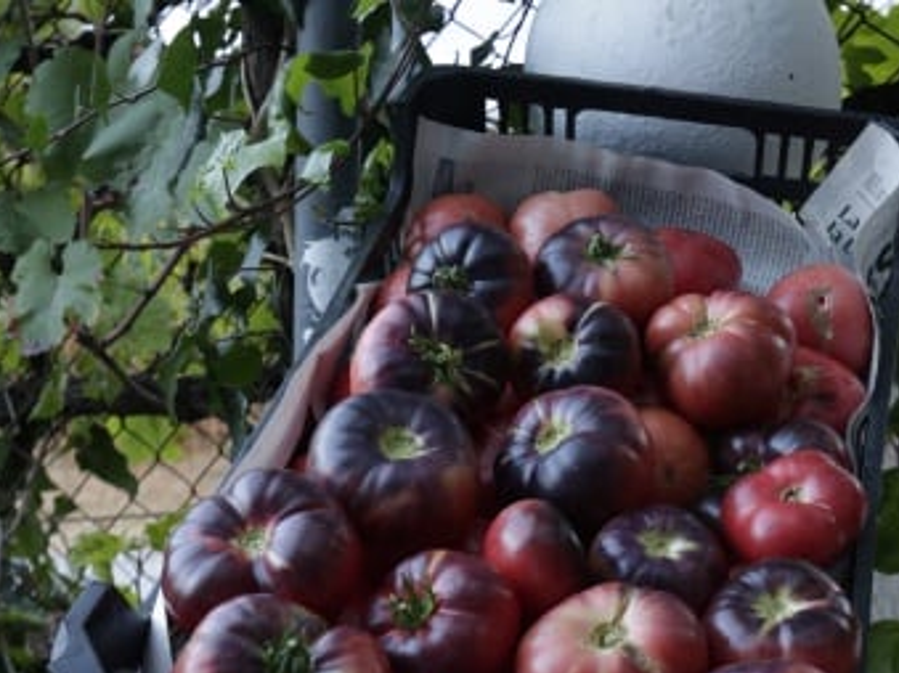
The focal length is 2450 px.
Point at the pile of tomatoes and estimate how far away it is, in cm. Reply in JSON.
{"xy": [560, 528], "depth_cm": 98.8}
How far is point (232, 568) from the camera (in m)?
0.947
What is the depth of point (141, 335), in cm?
142.3
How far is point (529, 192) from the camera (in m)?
1.229
